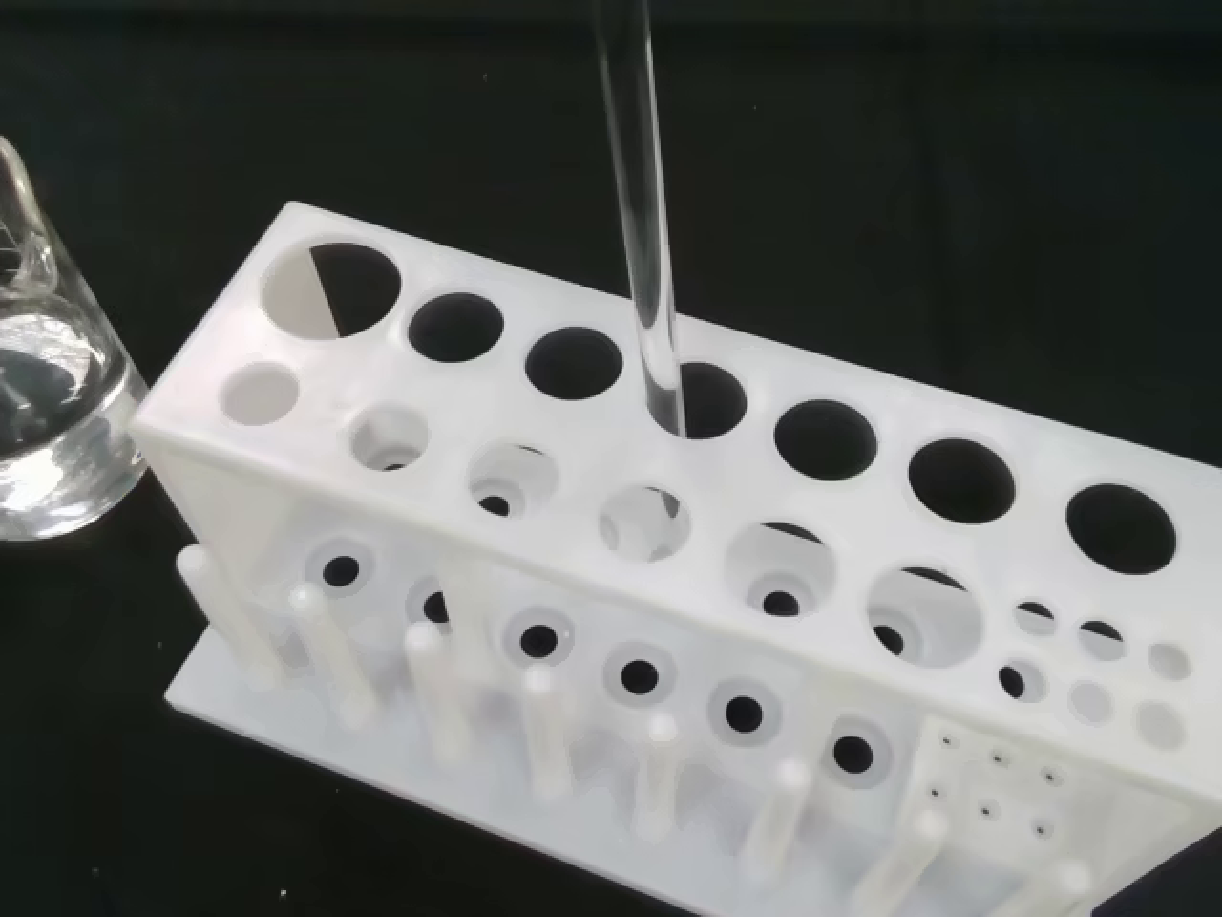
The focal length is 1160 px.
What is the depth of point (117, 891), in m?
0.280
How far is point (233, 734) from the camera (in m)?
0.300
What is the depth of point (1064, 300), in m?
0.376
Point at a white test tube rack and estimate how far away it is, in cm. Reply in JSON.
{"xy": [802, 631], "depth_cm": 21.9}
